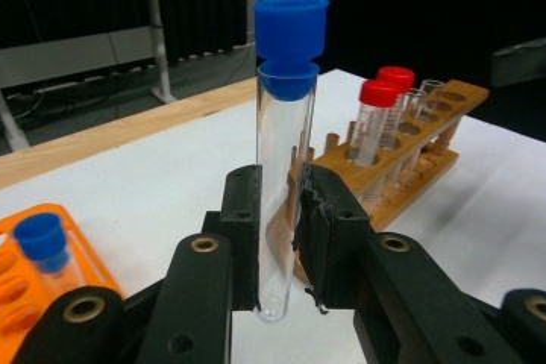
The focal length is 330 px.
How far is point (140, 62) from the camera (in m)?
2.129
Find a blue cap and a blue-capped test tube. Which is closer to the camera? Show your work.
Blue cap: pixel (37, 232), depth ≈ 11.8 cm
Blue-capped test tube: pixel (290, 20), depth ≈ 5.3 cm
Comparison: 5.3 < 11.8
Closer: blue-capped test tube
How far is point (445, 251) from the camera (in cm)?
26.4
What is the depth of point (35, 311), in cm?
16.4
